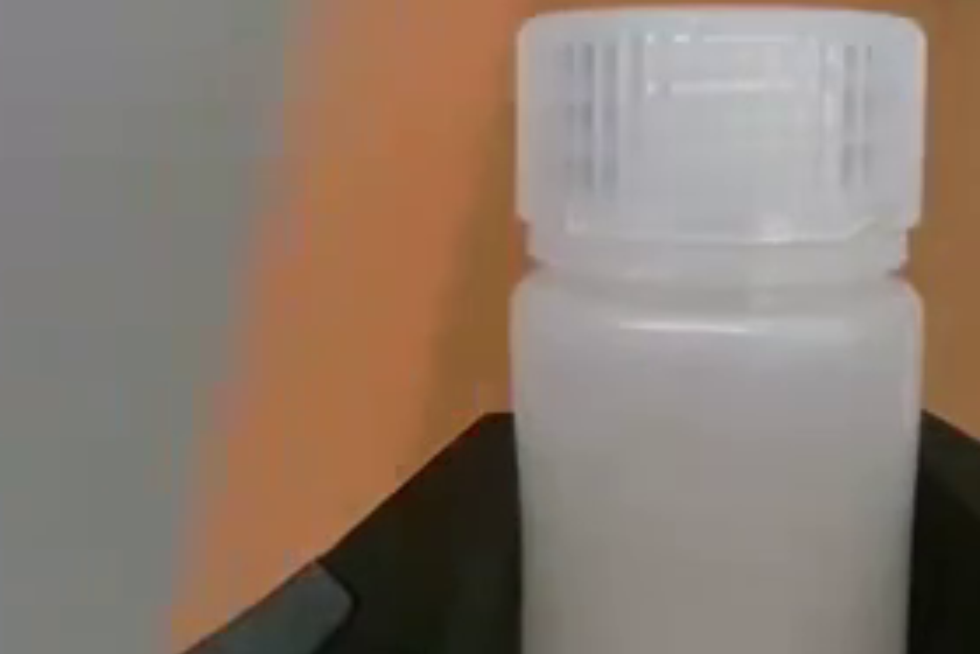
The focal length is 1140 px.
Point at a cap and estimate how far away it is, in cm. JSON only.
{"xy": [715, 120], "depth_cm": 8.2}
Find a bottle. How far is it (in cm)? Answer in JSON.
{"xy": [715, 316], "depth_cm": 8.3}
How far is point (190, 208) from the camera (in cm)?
21.9
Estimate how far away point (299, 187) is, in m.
0.215
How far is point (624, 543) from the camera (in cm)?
8.6
